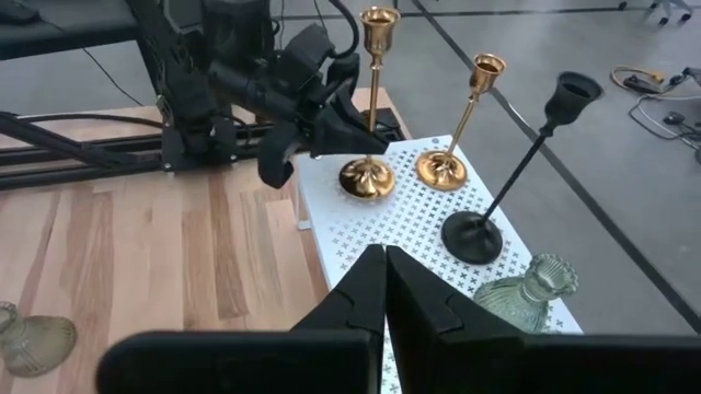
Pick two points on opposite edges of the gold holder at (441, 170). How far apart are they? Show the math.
True size ≈ 16.3 cm
Opposite edges: (433, 187), (498, 58)
Size in the image = √((498 - 433)² + (187 - 58)²) = 144 px
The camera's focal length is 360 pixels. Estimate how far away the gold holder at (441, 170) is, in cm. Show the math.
Distance from the camera = focal length × true size / size in the image = 360 × 16.3 / 144 = 40.8 cm
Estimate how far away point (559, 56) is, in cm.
290.8
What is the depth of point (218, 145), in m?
0.619
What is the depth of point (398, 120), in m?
0.727
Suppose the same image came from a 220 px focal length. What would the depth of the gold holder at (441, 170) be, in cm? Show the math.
Distance from the camera = focal length × true size / size in the image = 220 × 16.3 / 144 = 24.9 cm
